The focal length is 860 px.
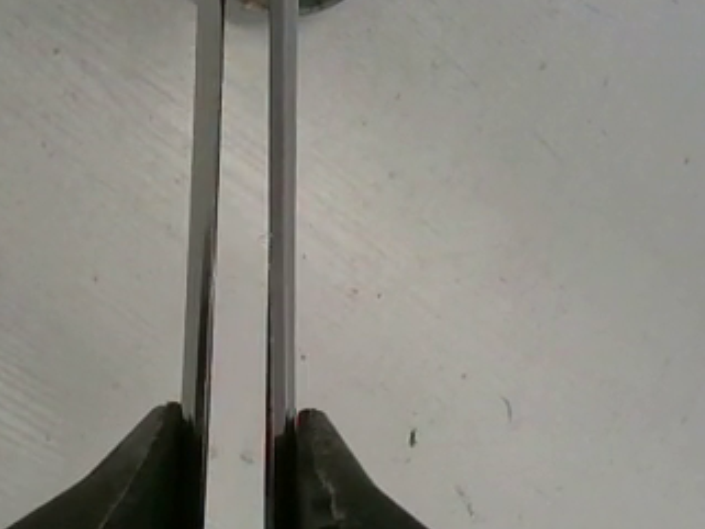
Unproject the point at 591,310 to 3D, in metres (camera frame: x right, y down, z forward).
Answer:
(0.106, 0.021, 0.396)

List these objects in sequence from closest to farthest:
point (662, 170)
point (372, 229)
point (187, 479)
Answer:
point (187, 479), point (372, 229), point (662, 170)

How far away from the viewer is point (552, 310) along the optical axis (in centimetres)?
39.0

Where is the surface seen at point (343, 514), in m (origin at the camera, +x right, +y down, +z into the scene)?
(-0.001, 0.028, 0.096)

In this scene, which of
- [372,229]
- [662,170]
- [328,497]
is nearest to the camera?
[328,497]

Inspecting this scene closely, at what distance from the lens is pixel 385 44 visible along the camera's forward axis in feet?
1.177

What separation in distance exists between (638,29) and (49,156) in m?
0.255

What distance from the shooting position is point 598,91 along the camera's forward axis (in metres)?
0.388

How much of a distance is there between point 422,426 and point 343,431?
3.6cm

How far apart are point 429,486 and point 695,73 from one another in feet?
0.715

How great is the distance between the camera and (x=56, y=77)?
1.057 feet

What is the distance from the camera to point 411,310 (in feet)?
1.216

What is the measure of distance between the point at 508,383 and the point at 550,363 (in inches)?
0.85

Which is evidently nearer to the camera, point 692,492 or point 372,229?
point 372,229

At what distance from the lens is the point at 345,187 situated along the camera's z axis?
1.176 feet

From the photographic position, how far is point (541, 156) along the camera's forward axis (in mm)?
383

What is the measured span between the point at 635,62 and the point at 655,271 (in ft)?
0.304

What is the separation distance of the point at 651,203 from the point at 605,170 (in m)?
0.028

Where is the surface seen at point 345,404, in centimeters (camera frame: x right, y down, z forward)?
(-0.3, 6.0, 36.6)

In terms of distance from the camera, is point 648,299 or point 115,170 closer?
point 115,170

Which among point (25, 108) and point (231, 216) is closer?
point (25, 108)

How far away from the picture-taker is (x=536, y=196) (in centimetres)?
38.4

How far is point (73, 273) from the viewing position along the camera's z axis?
1.079 feet
